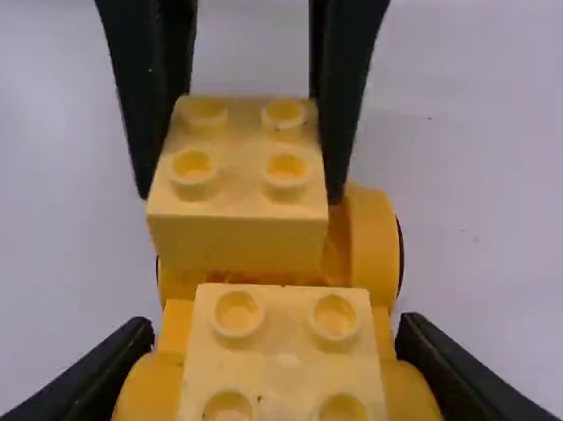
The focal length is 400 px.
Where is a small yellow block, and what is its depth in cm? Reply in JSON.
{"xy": [283, 358], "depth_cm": 6.3}
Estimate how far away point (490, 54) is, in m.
0.223
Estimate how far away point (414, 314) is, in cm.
8.9
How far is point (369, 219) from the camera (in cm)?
9.5
